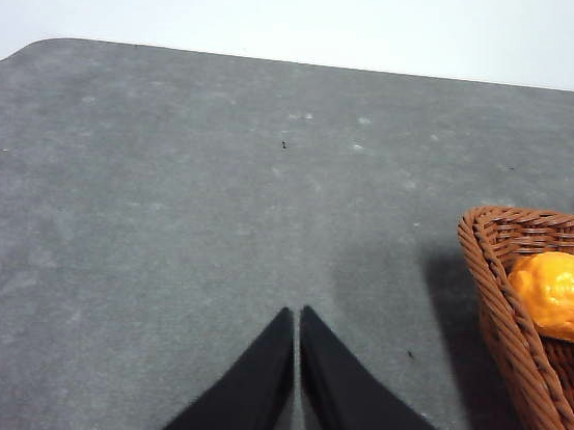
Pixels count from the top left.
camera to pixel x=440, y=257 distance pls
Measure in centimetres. 35.3 centimetres
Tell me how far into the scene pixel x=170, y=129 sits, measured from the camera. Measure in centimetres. 48.4 centimetres
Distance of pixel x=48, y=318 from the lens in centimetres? 27.1 centimetres
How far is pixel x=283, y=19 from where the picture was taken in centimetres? 68.4 centimetres
